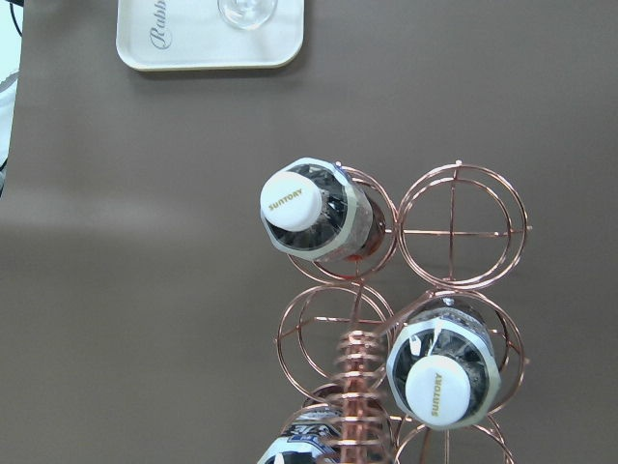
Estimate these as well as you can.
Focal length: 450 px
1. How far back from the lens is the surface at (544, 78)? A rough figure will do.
0.47 m.
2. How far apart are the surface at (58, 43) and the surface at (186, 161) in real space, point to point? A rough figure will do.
0.22 m.
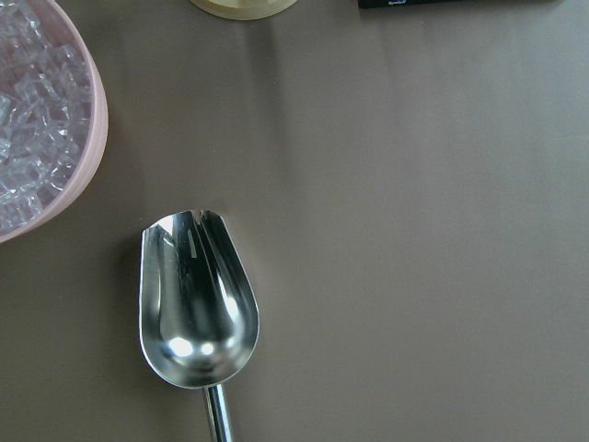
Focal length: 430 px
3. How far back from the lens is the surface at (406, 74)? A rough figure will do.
0.40 m.
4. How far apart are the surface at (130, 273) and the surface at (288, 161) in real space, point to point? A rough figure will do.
0.17 m.
